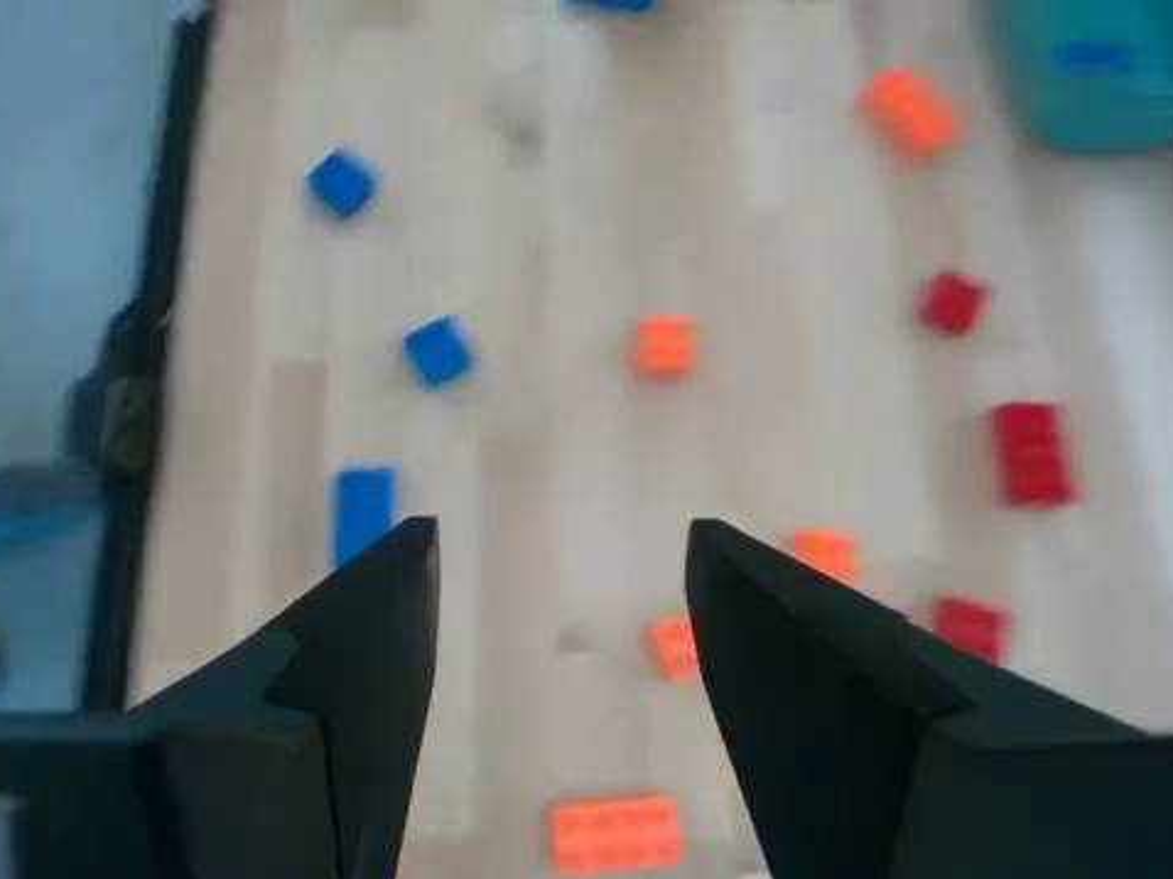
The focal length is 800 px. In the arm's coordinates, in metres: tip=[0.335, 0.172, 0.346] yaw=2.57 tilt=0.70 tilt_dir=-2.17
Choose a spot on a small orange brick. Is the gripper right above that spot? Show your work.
Small orange brick: at (663, 335)
Where the gripper would land: (481, 686)
Gap right in the image ≈ 0.113 m
Gap up in the image ≈ 0.209 m
Image right, in the arm's axes = (cos(yaw), sin(yaw)) = (cos(2.57), sin(2.57)) = (-0.841, 0.541)
Image up, in the arm's axes = (-sin(yaw), cos(yaw)) = (-0.541, -0.841)
Move = gap right × image right + gap up × image up = 0.113 × (-0.841, 0.541) + 0.209 × (-0.541, -0.841) = (-0.208, -0.115) m
New position = tip + move = (0.335, 0.172) + (-0.208, -0.115) = (0.127, 0.057) m
Distance to move = √((-0.208)² + (-0.115)²) = 0.238 m
Lined up (within 0.02 m)? 0.238 ≥ 0.02, so no
